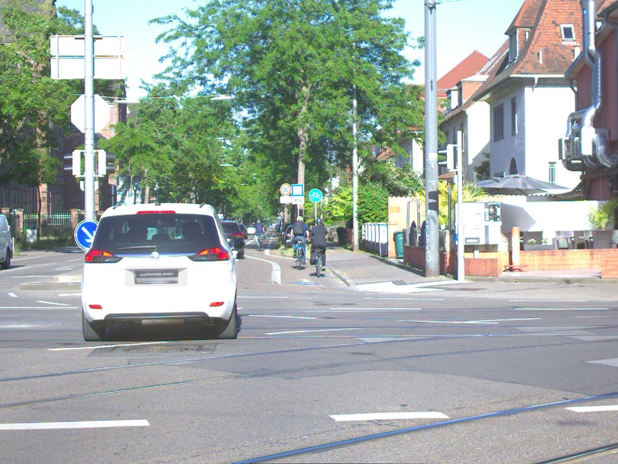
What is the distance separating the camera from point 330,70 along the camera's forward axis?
63.0m

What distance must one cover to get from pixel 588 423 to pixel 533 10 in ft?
167

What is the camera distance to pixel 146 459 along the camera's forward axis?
8355 millimetres

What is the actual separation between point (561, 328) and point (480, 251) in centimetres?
1514

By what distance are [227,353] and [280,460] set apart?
20.3ft

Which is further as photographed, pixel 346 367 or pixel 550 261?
pixel 550 261

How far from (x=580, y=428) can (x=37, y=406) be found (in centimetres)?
421

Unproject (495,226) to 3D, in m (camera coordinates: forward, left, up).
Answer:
(32.60, -4.60, 0.13)

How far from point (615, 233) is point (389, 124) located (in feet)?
89.7

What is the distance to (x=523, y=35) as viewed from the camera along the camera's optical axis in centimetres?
5917

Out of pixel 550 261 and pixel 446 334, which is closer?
pixel 446 334

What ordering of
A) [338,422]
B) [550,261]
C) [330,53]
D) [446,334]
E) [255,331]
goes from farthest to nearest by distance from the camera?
[330,53] > [550,261] > [255,331] > [446,334] > [338,422]

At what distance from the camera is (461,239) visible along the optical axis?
33022mm

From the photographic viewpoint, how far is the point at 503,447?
884 cm

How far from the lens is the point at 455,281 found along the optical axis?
32.6 meters

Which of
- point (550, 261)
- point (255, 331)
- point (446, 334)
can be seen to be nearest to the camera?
point (446, 334)

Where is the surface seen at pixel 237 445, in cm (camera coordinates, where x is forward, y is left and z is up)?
(884, 48, -142)

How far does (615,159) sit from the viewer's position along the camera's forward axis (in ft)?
128

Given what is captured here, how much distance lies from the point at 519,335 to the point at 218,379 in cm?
568

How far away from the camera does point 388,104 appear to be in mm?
60589

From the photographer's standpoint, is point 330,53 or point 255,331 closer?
point 255,331

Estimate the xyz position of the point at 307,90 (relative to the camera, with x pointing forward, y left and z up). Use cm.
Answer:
(6740, 8, 717)

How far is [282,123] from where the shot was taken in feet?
232
